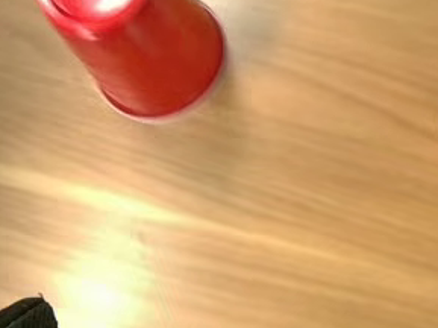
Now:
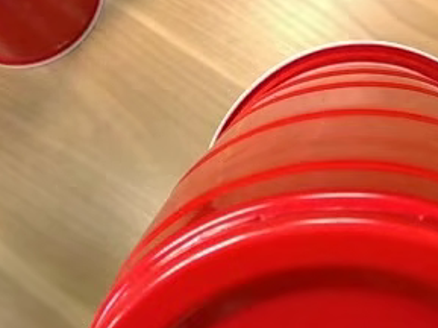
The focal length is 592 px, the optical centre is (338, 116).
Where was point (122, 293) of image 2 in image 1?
moved
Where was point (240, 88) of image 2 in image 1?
out of view
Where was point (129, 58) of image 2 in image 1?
out of view
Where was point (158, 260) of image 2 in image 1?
moved
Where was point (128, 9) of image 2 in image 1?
out of view
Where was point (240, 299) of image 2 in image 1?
out of view
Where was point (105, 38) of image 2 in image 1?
out of view
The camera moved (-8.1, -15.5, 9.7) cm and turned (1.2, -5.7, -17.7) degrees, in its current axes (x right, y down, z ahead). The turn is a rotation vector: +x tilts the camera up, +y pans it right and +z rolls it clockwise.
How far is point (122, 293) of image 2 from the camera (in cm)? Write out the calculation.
Match in image 1: it moved, so can't triangulate
Depth by eye: about 6.7 cm
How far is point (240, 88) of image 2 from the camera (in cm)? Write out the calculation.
Match in image 1: out of view, so can't triangulate
Depth by eye: about 36.7 cm
